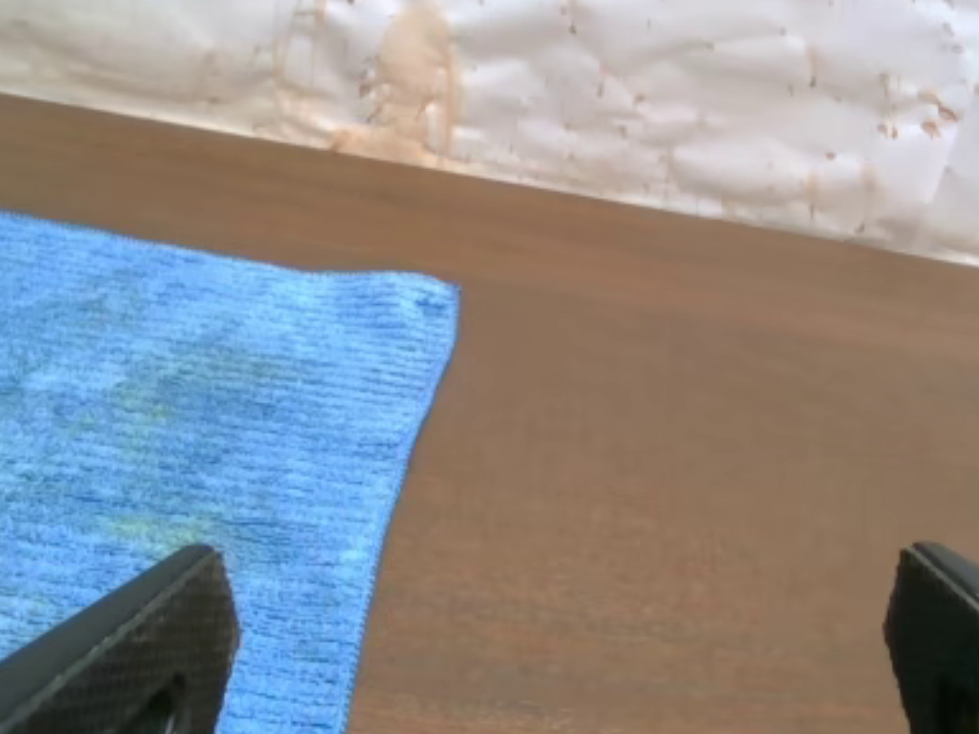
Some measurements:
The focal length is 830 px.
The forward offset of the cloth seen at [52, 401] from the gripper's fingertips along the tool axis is 205 mm.
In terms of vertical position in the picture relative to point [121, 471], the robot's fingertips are further down.
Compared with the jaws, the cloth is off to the left.
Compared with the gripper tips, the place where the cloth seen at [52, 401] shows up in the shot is higher.
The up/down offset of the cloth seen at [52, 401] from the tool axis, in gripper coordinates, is 121 mm down.
